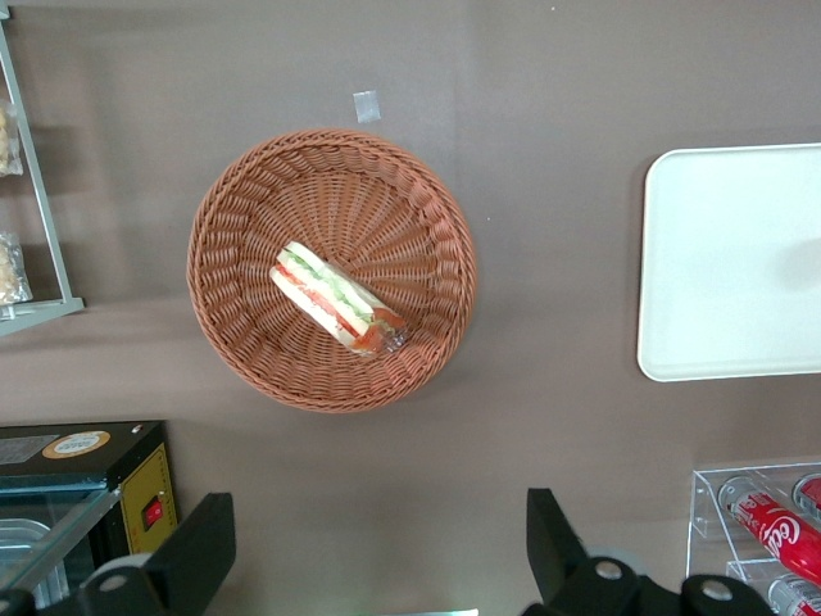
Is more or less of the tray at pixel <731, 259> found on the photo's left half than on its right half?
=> Less.
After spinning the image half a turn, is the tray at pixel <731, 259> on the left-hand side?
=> Yes.
